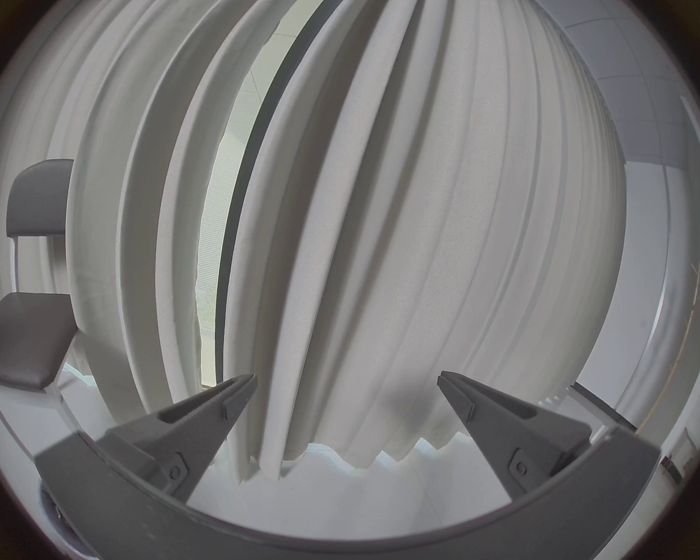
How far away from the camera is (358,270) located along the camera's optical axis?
1.150 feet

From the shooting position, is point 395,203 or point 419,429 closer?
point 395,203

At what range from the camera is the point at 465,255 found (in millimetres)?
359

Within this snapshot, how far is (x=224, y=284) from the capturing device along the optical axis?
38.2 cm

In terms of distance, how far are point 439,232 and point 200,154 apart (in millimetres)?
439

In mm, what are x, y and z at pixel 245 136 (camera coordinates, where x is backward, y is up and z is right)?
(-320, 301, -217)

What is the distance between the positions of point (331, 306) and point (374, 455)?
54.6cm

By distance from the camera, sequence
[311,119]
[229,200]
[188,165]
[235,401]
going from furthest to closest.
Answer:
[229,200] → [311,119] → [188,165] → [235,401]

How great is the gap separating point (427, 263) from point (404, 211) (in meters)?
0.117

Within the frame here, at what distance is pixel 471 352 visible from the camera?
0.460 m

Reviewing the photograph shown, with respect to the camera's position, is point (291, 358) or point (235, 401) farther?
point (291, 358)

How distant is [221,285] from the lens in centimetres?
37.9

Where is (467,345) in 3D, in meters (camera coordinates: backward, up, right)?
(-0.456, -0.172, 0.312)

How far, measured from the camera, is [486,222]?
33.3 cm

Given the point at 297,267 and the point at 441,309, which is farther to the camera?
the point at 441,309

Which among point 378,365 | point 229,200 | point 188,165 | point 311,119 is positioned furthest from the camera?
point 378,365

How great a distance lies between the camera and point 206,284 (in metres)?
0.372

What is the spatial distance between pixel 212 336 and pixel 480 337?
0.699m

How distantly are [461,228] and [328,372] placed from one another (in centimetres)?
41.6

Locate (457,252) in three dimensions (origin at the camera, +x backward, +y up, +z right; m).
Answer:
(-0.365, 0.056, 0.218)

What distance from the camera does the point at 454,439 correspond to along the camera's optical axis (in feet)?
2.327

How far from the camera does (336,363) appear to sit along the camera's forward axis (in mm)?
426

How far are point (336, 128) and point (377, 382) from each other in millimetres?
545
